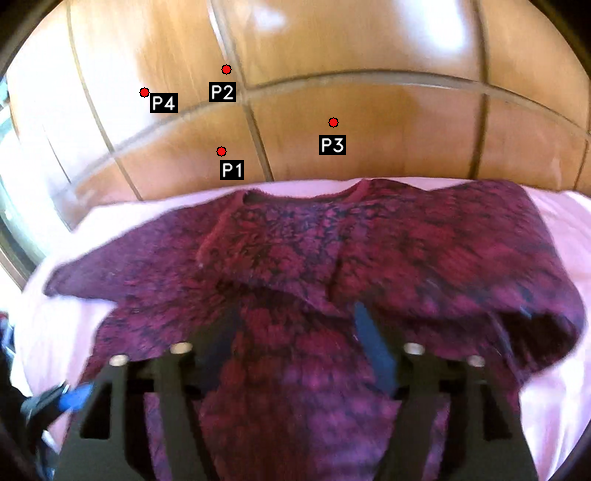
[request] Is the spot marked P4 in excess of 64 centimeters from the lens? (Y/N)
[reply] N
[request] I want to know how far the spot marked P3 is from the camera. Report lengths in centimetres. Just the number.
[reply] 33.8
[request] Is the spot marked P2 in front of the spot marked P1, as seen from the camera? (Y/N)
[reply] Y
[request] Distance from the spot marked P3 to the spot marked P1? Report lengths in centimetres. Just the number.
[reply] 21.5
